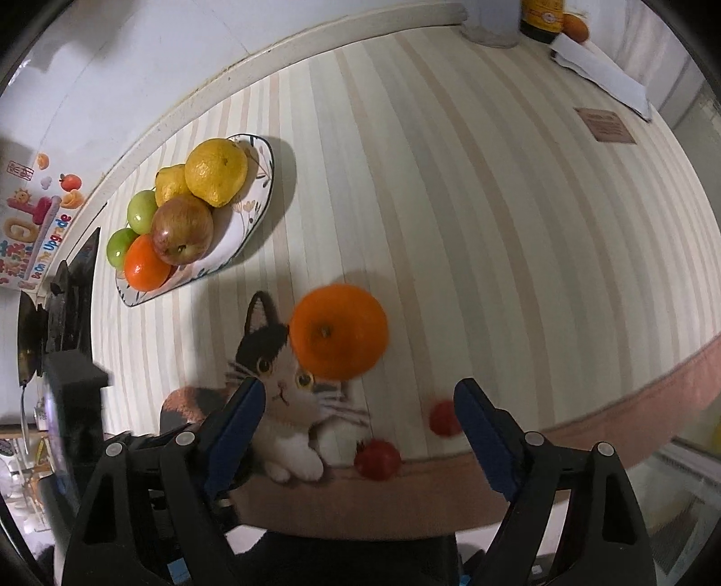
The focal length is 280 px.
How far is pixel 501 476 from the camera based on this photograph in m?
0.063

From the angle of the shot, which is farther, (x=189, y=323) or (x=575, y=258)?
(x=189, y=323)

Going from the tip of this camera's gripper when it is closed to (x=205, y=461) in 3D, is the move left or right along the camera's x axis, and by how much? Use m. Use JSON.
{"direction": "left", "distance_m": 0.044}

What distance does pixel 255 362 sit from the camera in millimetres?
223

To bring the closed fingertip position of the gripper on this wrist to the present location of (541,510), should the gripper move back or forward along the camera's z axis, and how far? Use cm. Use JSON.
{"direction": "back", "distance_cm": 8.9}

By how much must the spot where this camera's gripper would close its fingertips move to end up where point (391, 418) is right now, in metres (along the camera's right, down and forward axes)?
(0.022, 0.044, 0.059)

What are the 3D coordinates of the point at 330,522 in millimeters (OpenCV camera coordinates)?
(-25, 187, 188)

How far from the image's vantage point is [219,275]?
0.247 metres

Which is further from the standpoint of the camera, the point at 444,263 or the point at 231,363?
the point at 231,363

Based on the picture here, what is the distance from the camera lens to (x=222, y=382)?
0.231 m

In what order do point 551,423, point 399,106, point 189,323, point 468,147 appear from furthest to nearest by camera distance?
1. point 189,323
2. point 399,106
3. point 468,147
4. point 551,423

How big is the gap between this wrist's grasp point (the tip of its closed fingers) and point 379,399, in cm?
7.1

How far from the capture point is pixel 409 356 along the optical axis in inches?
7.49

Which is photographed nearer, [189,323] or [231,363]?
[231,363]

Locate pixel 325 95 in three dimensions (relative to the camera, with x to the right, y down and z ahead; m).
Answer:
(-0.037, -0.235, 0.245)

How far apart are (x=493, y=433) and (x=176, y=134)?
53.6 cm

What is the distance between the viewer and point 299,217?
0.229m

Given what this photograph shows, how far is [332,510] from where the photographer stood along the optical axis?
0.189 meters

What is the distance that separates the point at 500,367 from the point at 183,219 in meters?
0.272

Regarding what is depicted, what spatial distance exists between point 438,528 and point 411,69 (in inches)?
17.48

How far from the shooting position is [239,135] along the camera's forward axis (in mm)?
232

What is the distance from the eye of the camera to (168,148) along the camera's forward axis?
0.324 metres

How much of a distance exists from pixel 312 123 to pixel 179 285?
0.211 m

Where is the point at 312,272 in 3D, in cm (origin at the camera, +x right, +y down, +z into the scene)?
(-3.7, -2.7, 21.9)

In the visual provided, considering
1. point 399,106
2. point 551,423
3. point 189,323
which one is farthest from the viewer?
point 189,323

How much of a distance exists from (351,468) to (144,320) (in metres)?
0.302

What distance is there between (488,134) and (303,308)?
0.704 ft
